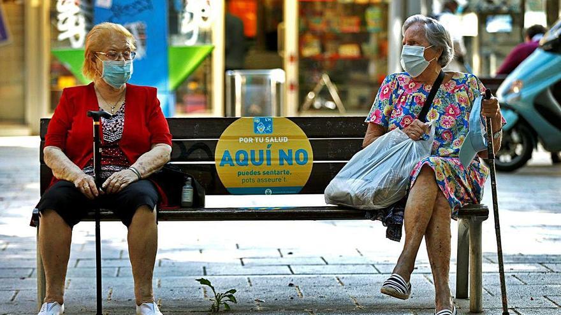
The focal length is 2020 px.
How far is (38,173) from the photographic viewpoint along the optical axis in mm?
21422

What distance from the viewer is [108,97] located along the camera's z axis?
9758mm

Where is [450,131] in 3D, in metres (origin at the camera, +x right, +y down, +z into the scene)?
(0.82, -0.13, 9.74)

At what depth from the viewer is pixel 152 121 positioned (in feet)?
31.8

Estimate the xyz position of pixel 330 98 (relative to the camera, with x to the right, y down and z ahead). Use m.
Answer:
(0.83, -0.97, 33.31)

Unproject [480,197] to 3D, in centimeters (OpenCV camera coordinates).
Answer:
(96, 19, 965)

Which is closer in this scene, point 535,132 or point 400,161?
point 400,161

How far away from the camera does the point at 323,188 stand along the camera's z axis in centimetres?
1075

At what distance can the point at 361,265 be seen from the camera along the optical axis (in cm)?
1191

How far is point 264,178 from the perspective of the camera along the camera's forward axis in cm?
1059

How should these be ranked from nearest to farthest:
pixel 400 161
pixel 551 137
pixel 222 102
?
pixel 400 161 < pixel 551 137 < pixel 222 102

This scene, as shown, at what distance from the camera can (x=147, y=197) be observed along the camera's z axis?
8.99m

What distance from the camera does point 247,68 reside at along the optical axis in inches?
1307

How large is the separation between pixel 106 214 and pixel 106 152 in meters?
0.42

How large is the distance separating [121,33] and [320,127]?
5.04 feet

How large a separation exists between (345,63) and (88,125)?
24208 millimetres

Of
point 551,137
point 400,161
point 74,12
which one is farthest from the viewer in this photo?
point 74,12

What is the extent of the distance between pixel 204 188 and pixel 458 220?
1417 millimetres

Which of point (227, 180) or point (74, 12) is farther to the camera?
point (74, 12)

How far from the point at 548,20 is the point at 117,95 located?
24527mm

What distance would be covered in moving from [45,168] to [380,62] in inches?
930

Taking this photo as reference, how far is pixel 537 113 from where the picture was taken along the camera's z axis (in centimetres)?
2192

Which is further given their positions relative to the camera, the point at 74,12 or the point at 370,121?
the point at 74,12
